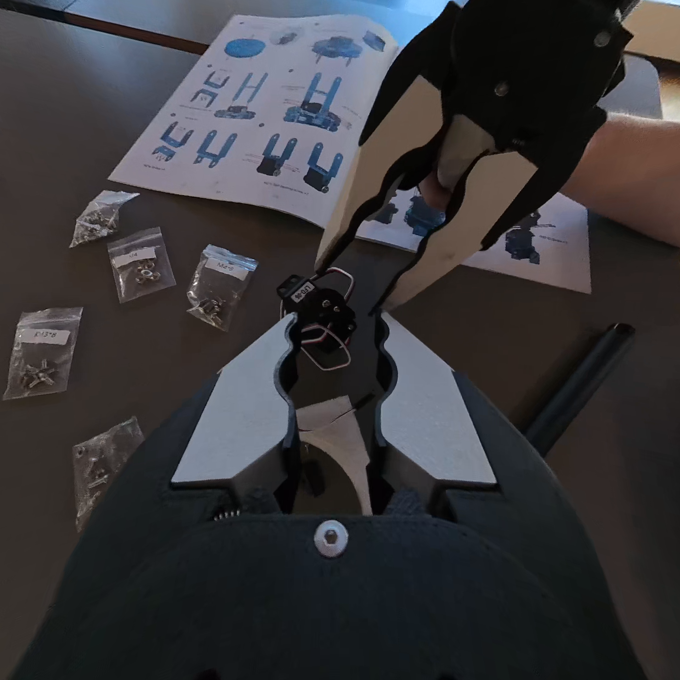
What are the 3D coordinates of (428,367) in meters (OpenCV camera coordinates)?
(0.030, 0.009, 0.096)

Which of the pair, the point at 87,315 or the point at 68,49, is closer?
the point at 87,315

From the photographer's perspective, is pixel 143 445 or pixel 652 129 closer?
pixel 143 445

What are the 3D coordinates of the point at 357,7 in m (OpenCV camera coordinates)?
(0.022, -0.427, 0.366)

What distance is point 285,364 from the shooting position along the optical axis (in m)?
0.100

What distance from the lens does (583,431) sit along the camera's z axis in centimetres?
18.5

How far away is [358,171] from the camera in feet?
0.462

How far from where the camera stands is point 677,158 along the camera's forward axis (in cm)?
19.7

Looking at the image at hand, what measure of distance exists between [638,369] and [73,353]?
39.3 cm

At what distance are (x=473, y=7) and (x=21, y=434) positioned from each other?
32.9 cm

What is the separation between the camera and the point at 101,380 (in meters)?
0.189

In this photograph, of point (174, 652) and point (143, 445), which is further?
point (143, 445)

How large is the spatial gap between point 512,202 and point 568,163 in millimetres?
28

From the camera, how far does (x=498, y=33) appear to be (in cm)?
12.4

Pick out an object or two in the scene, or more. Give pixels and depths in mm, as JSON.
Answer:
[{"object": "dark table", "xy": [110, 110], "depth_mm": 282}, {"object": "open instruction booklet", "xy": [257, 110], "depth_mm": 277}, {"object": "small black servo", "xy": [323, 312], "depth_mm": 158}]

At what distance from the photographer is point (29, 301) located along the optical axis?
207 millimetres

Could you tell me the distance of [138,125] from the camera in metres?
0.276

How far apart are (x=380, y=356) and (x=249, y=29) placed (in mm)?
453
